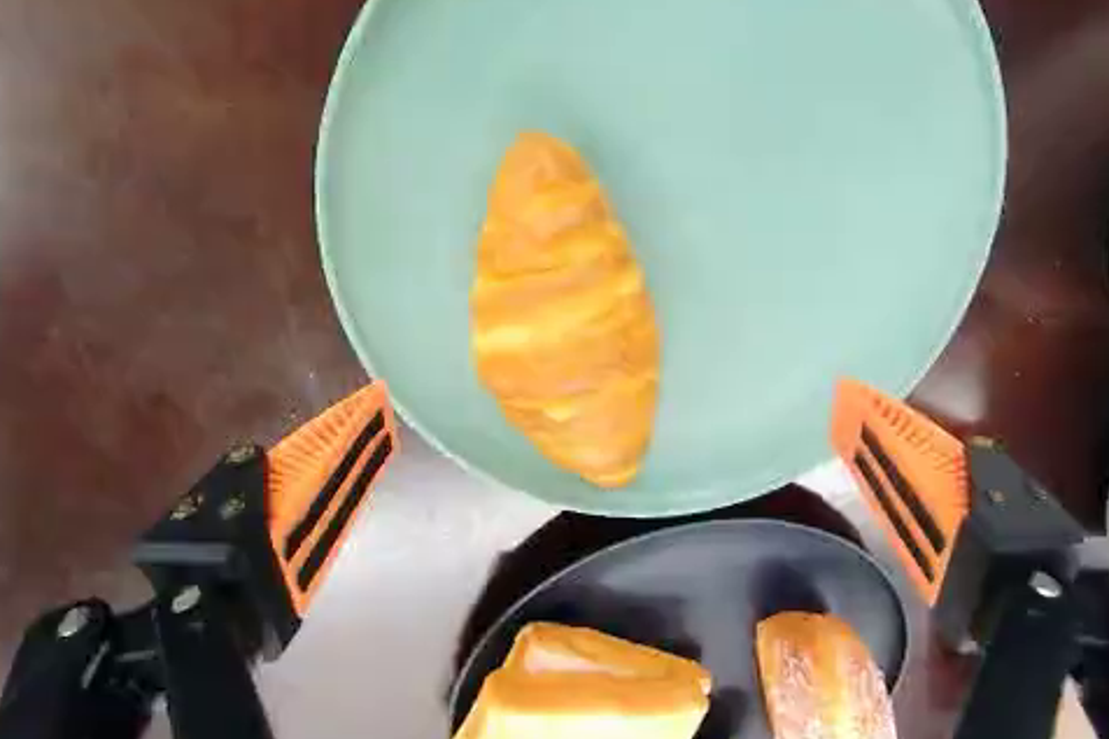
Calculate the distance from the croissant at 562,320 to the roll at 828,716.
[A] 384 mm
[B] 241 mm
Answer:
B
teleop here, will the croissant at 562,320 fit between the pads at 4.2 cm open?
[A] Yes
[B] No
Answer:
B
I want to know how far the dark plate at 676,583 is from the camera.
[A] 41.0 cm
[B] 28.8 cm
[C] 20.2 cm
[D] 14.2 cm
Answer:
B
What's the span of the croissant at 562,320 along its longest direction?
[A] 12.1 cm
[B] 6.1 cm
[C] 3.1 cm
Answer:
A
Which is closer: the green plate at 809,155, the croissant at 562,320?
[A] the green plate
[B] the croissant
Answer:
B
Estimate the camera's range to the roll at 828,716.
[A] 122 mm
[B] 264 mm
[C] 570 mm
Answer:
B
